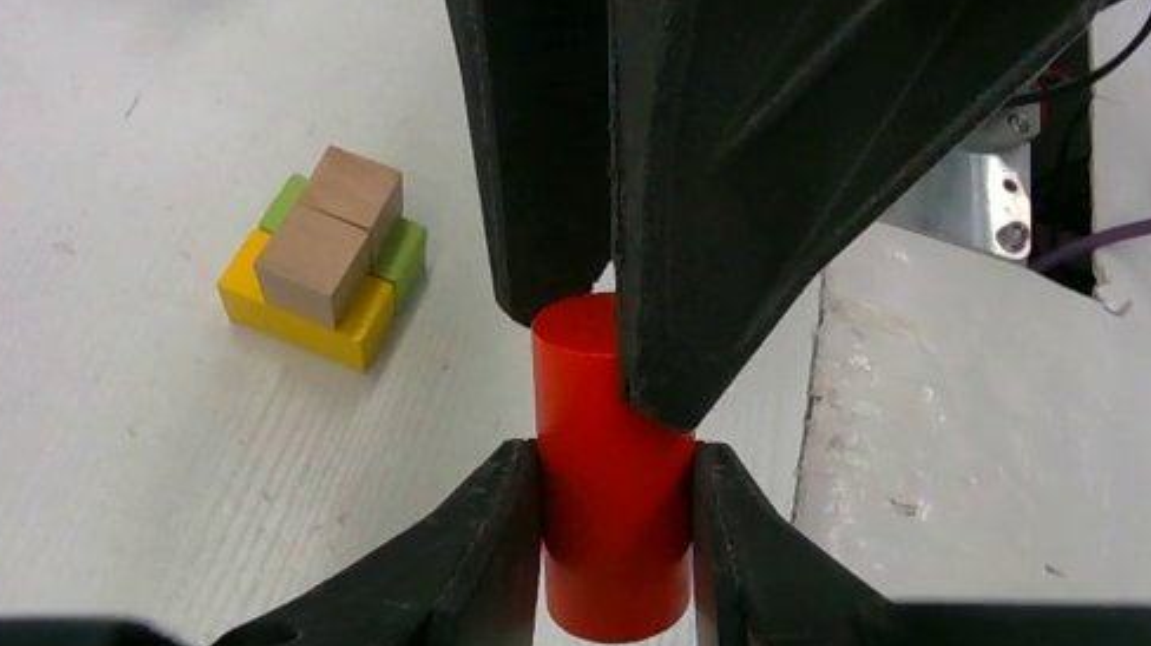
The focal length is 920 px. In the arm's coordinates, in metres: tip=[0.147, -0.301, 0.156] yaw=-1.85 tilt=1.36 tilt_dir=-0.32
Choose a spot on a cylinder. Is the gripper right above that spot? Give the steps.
Cylinder: at (614, 470)
Going straight down, the gripper lands at: (608, 512)
Offset right in the image ≈ -0.001 m
Offset up in the image ≈ 0.001 m
Image right, in the arm's axes = (cos(yaw), sin(yaw)) = (cos(-1.85), sin(-1.85)) = (-0.276, -0.961)
Image up, in the arm's axes = (-sin(yaw), cos(yaw)) = (0.961, -0.276)
Move = offset right * image right + offset up * image up = -0.001 * (-0.276, -0.961) + 0.001 * (0.961, -0.276) = (0.001, 0.001) m
Target = tip + move = (0.147, -0.301) + (0.001, 0.001) = (0.148, -0.300) m
Distance to move = sqrt(0.001^2 + 0.001^2) = 0.001 m
Lined up (within 0.02 m)? 0.001 < 0.02, so yes
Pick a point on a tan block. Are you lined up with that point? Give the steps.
Tan block: at (357, 189)
Going straight down, the gripper lands at: (608, 512)
Offset right in the image ≈ -0.068 m
Offset up in the image ≈ 0.140 m
Image right, in the arm's axes = (cos(yaw), sin(yaw)) = (cos(-1.85), sin(-1.85)) = (-0.276, -0.961)
Image up, in the arm's axes = (-sin(yaw), cos(yaw)) = (0.961, -0.276)
Move = offset right * image right + offset up * image up = -0.068 * (-0.276, -0.961) + 0.140 * (0.961, -0.276) = (0.153, 0.027) m
Target = tip + move = (0.147, -0.301) + (0.153, 0.027) = (0.300, -0.274) m
Distance to move = sqrt(0.153^2 + 0.027^2) = 0.155 m
Lined up (within 0.02 m)? 0.155 >= 0.02, so no
